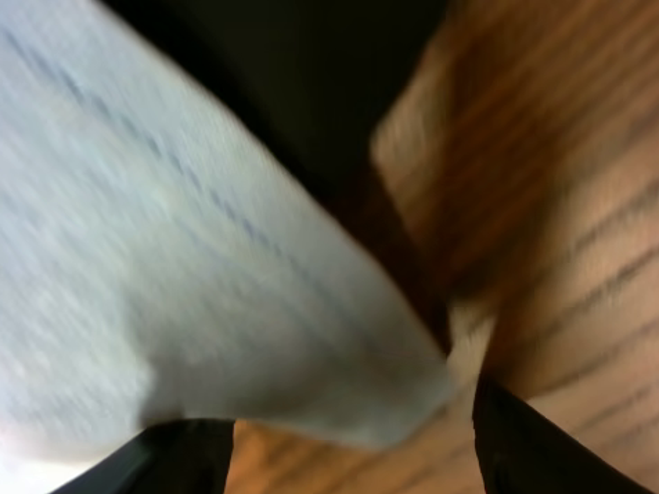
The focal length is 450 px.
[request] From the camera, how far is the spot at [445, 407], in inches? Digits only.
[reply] 3.9
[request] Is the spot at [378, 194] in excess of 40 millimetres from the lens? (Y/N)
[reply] Y
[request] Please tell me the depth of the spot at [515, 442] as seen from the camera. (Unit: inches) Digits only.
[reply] 2.8
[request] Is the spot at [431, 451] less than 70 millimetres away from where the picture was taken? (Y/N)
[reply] N
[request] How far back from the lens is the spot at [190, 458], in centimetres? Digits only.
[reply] 7.5
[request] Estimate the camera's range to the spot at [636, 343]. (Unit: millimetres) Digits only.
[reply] 82
